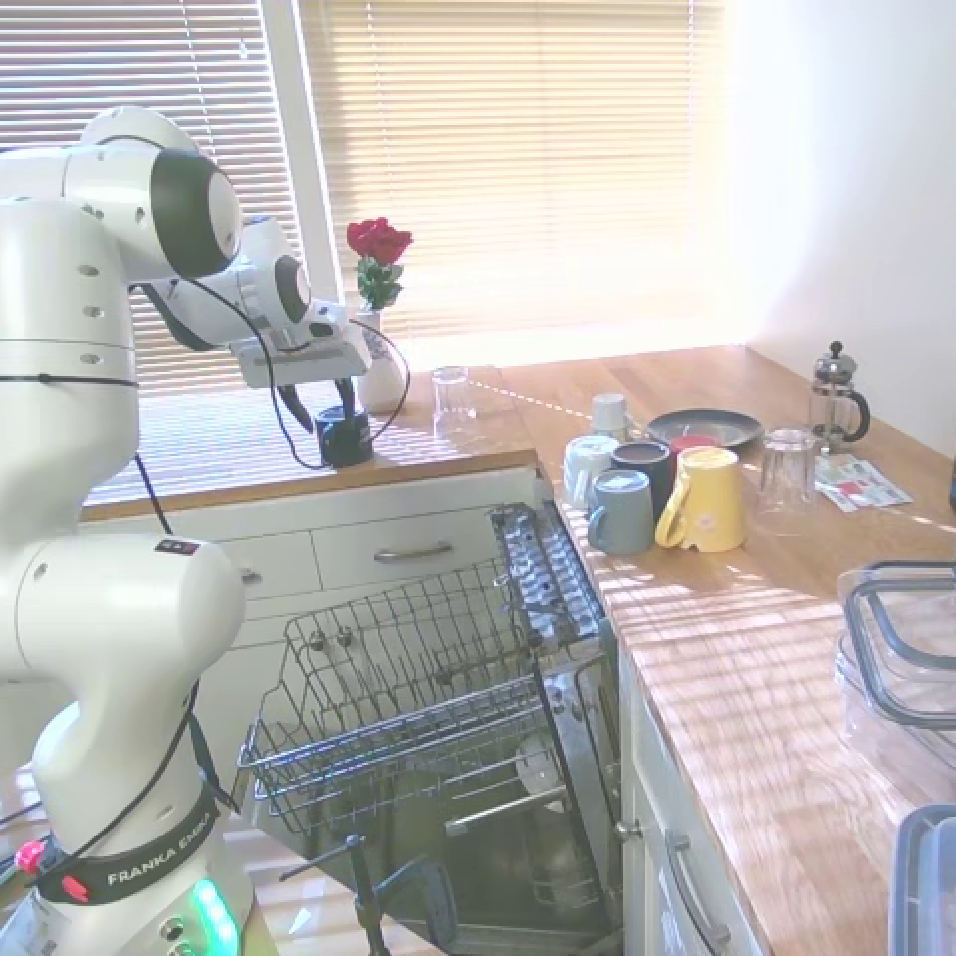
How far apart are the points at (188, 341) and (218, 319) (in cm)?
5.0
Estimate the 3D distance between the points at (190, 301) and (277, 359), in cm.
21.4
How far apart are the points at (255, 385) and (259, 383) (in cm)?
0.8
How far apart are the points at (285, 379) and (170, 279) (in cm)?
34.1
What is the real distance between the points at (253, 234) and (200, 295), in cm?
11.5
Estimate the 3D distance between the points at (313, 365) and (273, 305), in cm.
18.3
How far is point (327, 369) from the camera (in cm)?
118.2
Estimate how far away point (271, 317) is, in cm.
101.3
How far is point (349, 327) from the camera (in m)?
1.17
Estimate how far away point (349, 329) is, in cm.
116.1
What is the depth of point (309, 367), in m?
1.18
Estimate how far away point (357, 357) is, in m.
1.16
